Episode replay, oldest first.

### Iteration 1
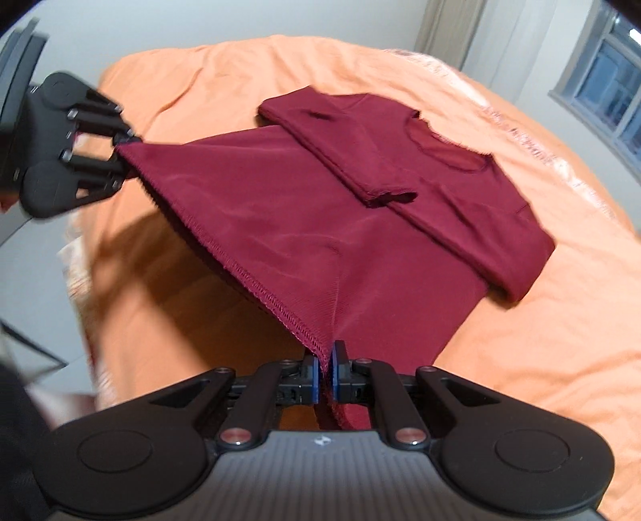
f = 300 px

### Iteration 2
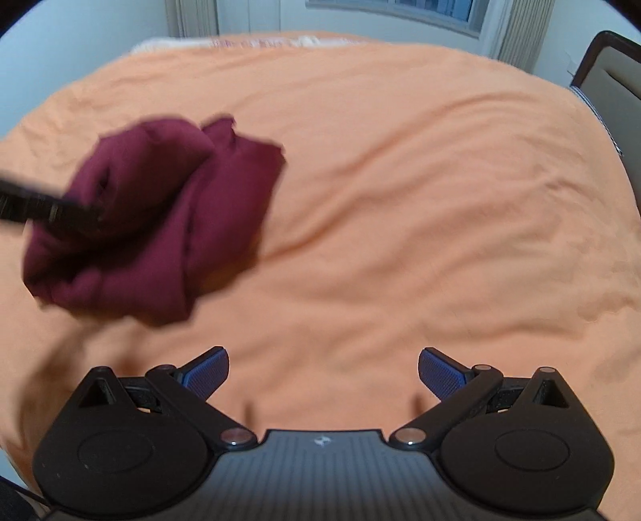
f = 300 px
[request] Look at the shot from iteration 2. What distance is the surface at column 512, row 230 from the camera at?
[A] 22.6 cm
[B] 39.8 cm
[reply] A
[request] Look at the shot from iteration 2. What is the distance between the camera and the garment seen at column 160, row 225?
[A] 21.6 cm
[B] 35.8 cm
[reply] A
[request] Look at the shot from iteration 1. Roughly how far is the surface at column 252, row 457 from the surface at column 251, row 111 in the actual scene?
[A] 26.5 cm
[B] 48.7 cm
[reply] B
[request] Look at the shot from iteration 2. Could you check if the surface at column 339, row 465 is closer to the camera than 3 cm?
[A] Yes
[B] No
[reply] B
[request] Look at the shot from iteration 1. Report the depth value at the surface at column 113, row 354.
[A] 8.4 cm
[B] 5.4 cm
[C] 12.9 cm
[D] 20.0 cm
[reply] D
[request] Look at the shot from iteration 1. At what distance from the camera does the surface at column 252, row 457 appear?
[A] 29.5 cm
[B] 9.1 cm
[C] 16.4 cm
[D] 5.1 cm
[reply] D
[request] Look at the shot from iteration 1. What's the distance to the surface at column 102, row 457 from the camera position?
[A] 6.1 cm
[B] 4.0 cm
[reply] B
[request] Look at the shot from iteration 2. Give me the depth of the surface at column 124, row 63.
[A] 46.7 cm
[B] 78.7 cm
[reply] A
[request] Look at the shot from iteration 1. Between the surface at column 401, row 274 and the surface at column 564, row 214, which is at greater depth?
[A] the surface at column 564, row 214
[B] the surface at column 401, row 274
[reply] A
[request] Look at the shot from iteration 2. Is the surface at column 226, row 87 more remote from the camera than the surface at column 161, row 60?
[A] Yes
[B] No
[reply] B
